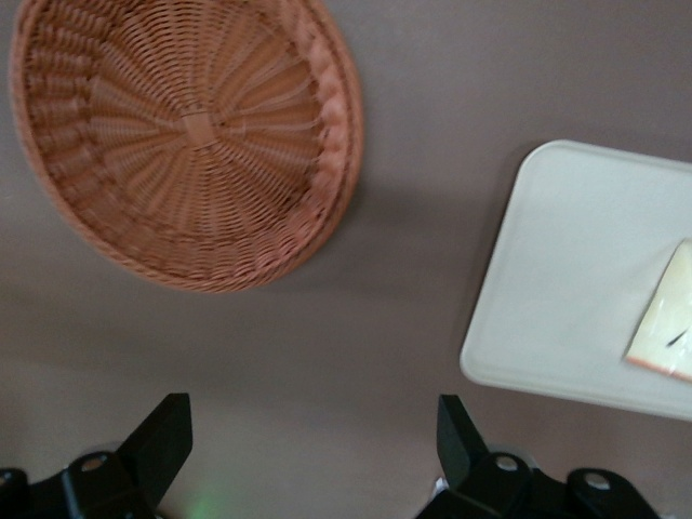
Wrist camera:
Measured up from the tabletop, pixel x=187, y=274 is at 1.7 inches.
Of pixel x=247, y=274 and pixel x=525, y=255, pixel x=247, y=274 is higher.
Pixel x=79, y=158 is 0.9 inches above the tabletop.
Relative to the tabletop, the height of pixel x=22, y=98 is 2.0 inches.
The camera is 16.1 inches above the tabletop.
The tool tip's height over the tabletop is 10.8 inches.
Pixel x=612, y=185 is 0.0 inches above the tabletop.
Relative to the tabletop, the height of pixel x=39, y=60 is 1.7 inches.
